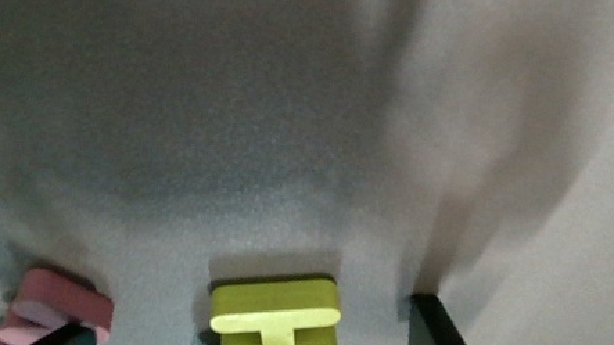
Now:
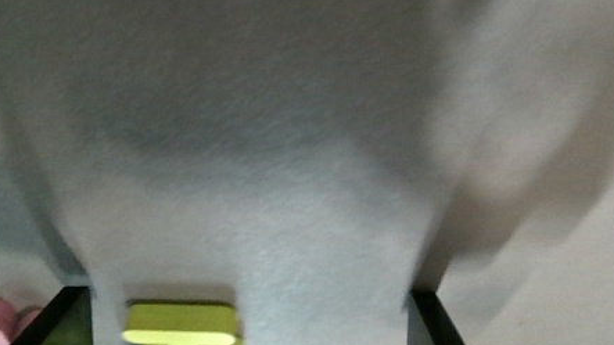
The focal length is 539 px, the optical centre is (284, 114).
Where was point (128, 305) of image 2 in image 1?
[211, 289]
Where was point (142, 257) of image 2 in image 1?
[242, 218]
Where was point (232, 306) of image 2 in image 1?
[331, 279]
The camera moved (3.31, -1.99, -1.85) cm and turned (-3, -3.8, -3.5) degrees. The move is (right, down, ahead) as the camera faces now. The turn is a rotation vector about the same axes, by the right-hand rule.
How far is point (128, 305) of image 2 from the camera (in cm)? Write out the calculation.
Same point in image 1: (211, 289)
Lens distortion: small
With the camera's turn undone = (211, 289) rotated by (3, 3.8, 3.5) degrees = (239, 254)
Parallax in x = 239 - 128 = 111 px
Pixels from centre = 239 - 284 = -45 px
Depth = (focal length * move right - pixels from centre * move ahead) / parallax = (539 * 3.31 - (-45) * (-1.85)) / 111 = (1784.09 - 83.25) / 111 = 1700.84 / 111 = 15.3 cm
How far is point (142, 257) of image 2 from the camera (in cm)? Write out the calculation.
Same point in image 1: (242, 218)
Lens distortion: small
With the camera's turn undone = (242, 218) rotated by (3, 3.8, 3.5) degrees = (273, 187)
Parallax in x = 273 - 142 = 131 px
Pixels from centre = 273 - 284 = -11 px
Depth = (focal length * move right - pixels from centre * move ahead) / parallax = (539 * 3.31 - (-11) * (-1.85)) / 131 = (1784.09 - 20.35) / 131 = 1763.74 / 131 = 13.5 cm
